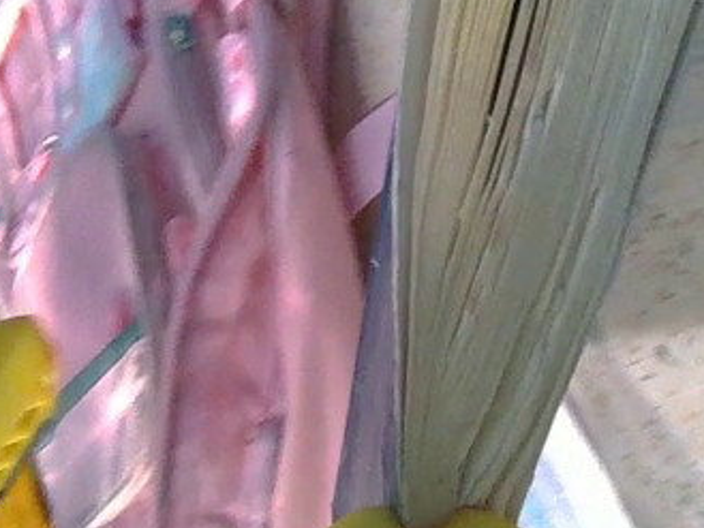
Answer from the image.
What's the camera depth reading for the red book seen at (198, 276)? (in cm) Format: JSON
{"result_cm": null}

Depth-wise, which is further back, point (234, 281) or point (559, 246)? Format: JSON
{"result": "point (234, 281)"}

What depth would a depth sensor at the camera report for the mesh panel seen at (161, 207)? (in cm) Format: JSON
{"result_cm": null}

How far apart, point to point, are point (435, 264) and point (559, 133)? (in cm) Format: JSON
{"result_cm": 1.9}

